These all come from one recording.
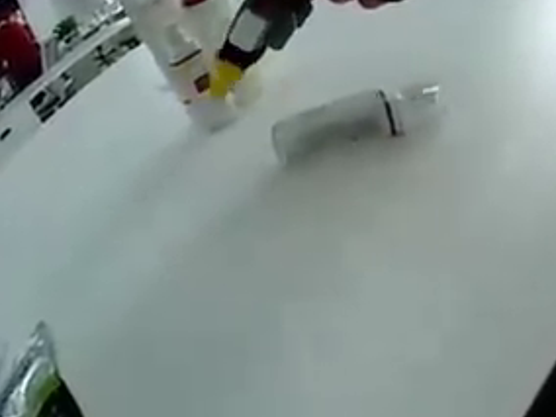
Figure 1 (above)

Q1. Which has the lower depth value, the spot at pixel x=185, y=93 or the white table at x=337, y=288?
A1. white table at x=337, y=288

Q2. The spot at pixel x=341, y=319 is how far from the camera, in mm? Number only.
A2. 192

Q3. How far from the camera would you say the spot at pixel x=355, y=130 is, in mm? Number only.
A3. 277

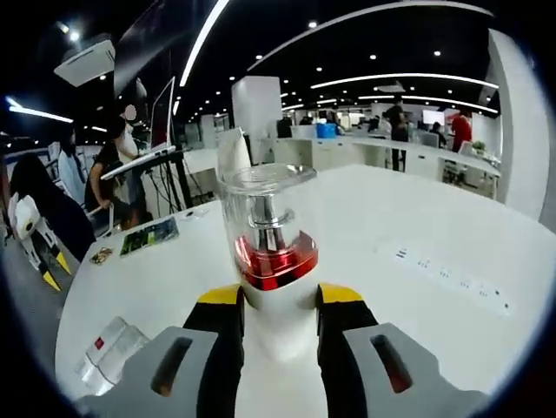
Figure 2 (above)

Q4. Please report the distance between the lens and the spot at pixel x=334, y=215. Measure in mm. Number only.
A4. 384

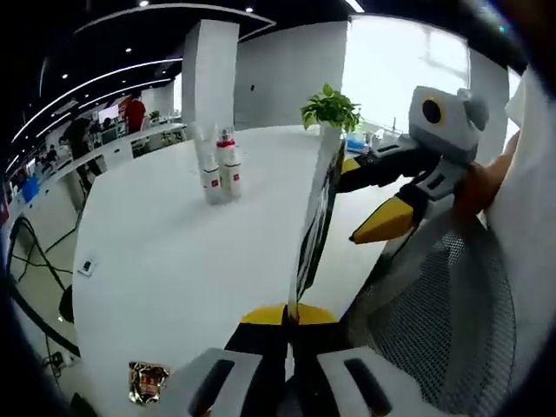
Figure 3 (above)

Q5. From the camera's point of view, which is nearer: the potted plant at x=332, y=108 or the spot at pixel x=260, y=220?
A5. spot at pixel x=260, y=220

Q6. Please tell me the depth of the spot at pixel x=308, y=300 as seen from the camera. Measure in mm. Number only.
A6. 227

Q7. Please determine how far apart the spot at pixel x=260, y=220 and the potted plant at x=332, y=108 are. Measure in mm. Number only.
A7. 958

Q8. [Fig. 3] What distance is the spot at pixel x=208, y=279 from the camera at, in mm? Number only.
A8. 237

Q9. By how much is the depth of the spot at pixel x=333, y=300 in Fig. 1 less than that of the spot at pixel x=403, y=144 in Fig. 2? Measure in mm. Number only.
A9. 1986

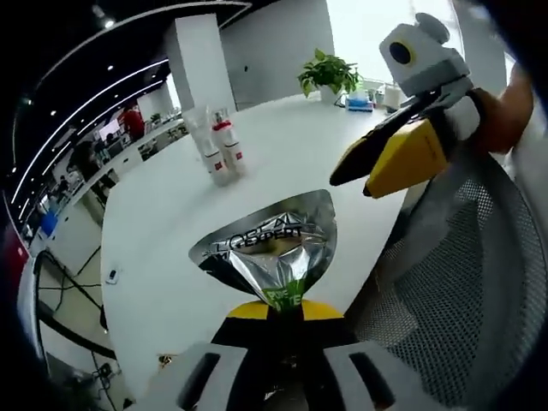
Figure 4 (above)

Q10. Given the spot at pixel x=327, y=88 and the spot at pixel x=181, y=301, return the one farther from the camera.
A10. spot at pixel x=327, y=88

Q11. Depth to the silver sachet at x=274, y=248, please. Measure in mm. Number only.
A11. 103

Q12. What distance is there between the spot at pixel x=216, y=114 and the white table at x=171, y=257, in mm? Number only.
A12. 308

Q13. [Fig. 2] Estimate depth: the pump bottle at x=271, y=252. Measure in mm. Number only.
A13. 80

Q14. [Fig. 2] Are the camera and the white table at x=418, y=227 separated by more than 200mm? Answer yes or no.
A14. yes

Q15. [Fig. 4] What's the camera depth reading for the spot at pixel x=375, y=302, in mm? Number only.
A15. 171

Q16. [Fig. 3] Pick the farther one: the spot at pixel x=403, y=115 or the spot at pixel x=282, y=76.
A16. spot at pixel x=282, y=76

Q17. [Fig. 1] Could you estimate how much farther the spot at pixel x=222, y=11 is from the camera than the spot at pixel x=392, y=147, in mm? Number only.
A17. 99

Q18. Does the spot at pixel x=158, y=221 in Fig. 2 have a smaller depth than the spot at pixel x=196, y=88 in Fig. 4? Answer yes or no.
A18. yes

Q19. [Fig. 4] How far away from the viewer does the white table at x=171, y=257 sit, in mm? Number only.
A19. 265

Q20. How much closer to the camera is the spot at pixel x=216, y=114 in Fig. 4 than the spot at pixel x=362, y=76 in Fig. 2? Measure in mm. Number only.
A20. 3462

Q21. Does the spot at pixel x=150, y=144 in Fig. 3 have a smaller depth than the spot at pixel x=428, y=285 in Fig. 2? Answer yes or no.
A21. no

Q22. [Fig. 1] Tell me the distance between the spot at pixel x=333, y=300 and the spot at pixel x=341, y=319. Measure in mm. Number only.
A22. 13

